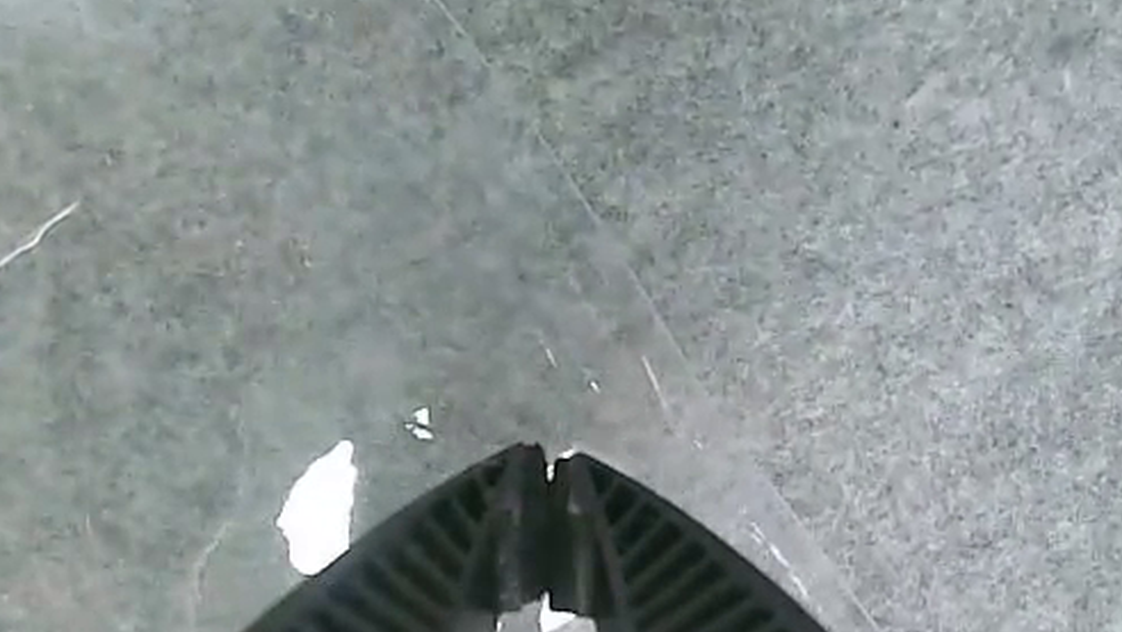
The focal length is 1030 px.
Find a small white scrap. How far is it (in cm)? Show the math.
Position in the image: (313, 519)
Endpoints: (285, 503), (351, 510)
Span in the image = √((351 − 285)² + (510 − 503)²) = 66 px
Actual span ≈ 1.5 cm
Distance from the camera = focal length × actual span ÷ span in the image = 1030 × 1.5 ÷ 66 = 23.4 cm
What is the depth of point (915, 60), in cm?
21.1
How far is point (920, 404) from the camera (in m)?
0.236
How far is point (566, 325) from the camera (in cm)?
22.9
